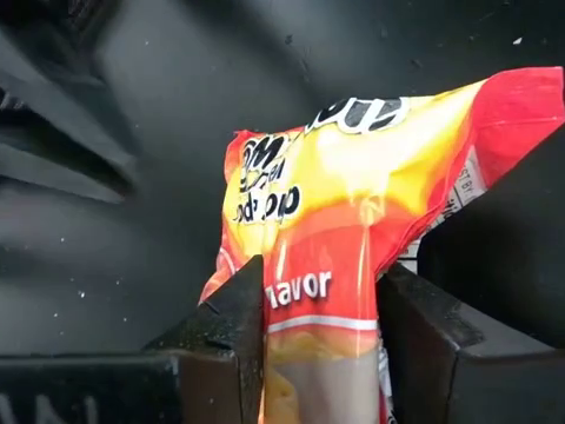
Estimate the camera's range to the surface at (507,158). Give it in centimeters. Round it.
It's about 8 cm away.
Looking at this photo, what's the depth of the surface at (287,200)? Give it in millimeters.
Its depth is about 90 mm.
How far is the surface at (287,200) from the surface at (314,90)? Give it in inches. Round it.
roughly 4 in
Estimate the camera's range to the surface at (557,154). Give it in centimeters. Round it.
About 11 cm from the camera.
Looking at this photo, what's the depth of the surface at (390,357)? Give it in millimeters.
I'd estimate 88 mm.
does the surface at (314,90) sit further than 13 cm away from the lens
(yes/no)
Yes.
